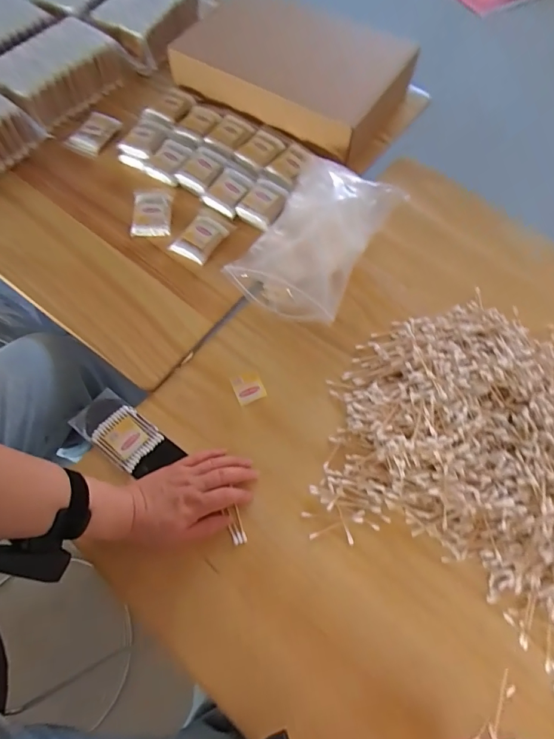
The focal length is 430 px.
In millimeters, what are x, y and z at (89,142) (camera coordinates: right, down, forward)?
(-317, -383, 719)

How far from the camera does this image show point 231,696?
0.431 m

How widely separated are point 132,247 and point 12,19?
17.77 inches

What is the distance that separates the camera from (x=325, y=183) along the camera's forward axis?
0.610 m

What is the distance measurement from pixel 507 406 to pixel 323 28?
0.929m

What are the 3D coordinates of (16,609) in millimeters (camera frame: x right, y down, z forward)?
(-562, 518, 920)

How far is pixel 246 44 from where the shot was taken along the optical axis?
0.884 m

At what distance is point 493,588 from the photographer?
0.469m

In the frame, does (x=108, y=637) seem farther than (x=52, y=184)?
Yes

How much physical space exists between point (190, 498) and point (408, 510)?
25.1cm

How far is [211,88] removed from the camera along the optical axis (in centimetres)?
75.3

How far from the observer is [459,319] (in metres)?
0.593

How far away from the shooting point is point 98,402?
1.832 ft

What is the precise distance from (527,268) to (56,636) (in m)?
1.148

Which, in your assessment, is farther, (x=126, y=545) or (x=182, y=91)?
(x=182, y=91)

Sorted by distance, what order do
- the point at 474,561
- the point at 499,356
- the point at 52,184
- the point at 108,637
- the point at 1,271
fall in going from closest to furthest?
the point at 474,561 < the point at 499,356 < the point at 1,271 < the point at 52,184 < the point at 108,637

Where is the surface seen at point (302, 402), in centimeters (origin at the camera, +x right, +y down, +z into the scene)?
(3.3, 4.3, 55.8)

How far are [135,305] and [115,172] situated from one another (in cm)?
25.7

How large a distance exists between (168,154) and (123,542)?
0.572 meters

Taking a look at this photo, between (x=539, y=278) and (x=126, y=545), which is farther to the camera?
(x=539, y=278)

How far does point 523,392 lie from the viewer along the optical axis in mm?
531

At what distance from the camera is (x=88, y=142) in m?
0.719

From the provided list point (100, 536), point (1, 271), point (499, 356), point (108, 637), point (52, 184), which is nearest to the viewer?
point (100, 536)
